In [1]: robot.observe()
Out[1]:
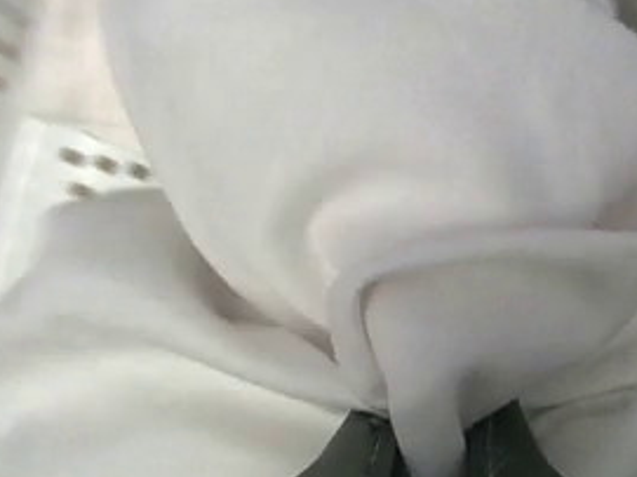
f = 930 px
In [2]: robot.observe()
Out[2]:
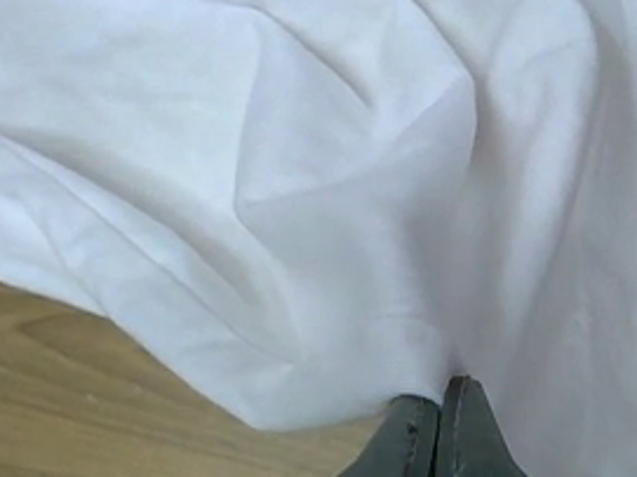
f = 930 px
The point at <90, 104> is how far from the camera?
It's about 28.6 cm away.
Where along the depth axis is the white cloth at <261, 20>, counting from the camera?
The white cloth at <261, 20> sits about 26.1 cm away.
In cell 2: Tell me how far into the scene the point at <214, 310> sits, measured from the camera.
Depth: 26.2 cm.
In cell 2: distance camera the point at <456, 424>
11.7 cm, roughly.
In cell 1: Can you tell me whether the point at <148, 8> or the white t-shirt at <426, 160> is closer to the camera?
The closer one is the white t-shirt at <426, 160>.
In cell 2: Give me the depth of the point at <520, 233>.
It's 22.2 cm away.
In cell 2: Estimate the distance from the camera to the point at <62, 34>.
Close to 28.2 cm.
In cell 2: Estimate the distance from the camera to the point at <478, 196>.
About 22.9 cm from the camera.
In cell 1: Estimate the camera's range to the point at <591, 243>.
Approximately 13.5 cm.
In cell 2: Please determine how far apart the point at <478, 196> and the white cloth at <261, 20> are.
Best guess: 7.9 cm.
